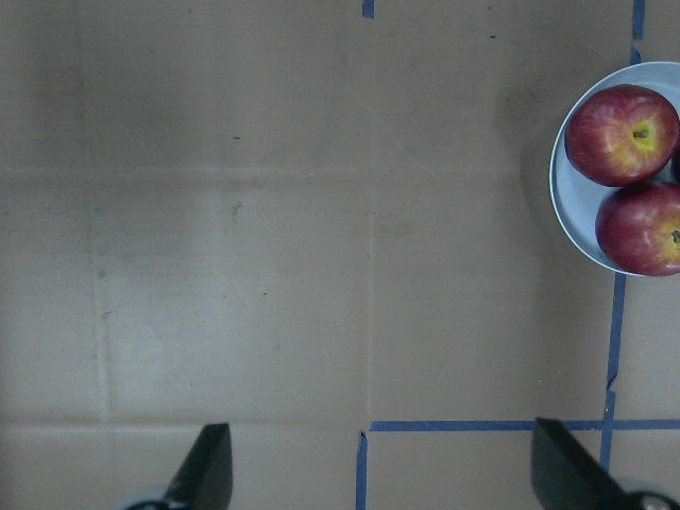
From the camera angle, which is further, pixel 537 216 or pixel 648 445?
pixel 648 445

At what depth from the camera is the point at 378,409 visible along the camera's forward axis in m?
0.471

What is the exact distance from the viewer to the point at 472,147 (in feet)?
1.447

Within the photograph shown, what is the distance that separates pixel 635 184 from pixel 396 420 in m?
0.299

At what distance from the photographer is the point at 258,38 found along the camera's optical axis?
0.425 meters

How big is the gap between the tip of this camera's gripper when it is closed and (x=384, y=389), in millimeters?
318

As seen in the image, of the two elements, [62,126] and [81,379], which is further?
[81,379]

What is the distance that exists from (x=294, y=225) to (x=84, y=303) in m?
0.207

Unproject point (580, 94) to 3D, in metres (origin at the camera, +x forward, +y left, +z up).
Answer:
(0.436, -0.209, 0.141)

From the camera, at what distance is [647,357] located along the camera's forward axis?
1.542 feet

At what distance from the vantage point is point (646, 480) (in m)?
0.487

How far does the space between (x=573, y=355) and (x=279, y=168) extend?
1.074ft

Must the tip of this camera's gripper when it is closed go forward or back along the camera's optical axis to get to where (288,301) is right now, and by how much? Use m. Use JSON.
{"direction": "forward", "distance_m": 0.296}

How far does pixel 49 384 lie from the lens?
18.18 inches

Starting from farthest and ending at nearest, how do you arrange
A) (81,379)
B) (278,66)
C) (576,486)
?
1. (81,379)
2. (278,66)
3. (576,486)

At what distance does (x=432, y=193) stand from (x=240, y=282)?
19.4 centimetres

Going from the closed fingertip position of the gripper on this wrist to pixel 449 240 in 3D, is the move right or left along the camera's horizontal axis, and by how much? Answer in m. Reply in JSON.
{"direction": "right", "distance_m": 0.084}

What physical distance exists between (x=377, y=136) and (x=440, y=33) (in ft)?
0.339

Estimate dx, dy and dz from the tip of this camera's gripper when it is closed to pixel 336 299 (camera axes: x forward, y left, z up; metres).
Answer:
(0.297, 0.020, 0.016)

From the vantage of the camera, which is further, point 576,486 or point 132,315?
point 132,315

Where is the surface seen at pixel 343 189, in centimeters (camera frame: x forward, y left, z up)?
(44.4, 0.3, 5.6)

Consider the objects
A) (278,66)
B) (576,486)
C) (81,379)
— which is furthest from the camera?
(81,379)

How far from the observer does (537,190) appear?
0.447 meters

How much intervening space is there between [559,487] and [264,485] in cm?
41.4

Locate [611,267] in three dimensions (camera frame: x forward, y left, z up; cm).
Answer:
(43.4, -23.4, -1.4)

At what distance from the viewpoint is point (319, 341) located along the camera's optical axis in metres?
0.462

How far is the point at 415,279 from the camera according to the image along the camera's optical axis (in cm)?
45.6
